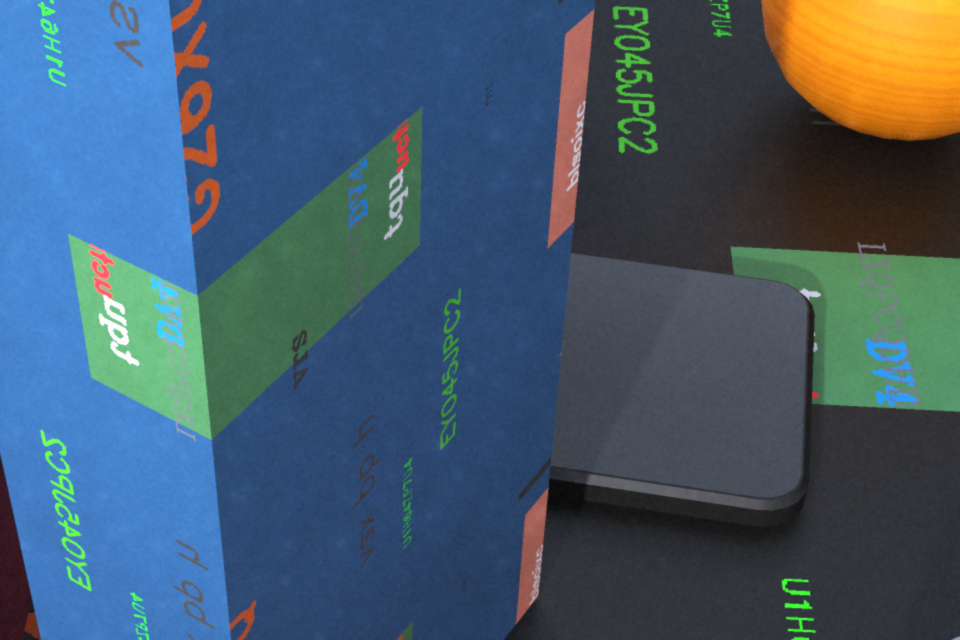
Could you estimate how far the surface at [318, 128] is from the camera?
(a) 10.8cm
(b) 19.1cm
(b) 19.1cm
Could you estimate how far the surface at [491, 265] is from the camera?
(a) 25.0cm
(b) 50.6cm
(a) 25.0cm
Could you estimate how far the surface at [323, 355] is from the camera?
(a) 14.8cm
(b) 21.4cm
(b) 21.4cm
